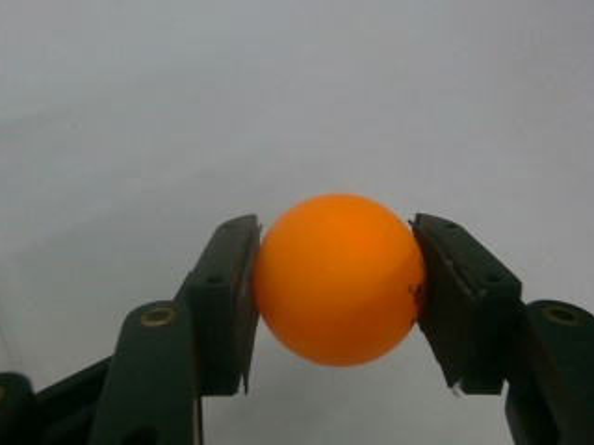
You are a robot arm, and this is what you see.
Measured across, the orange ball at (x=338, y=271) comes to 1.4 inches.
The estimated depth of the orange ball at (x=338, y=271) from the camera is 3.1 inches.
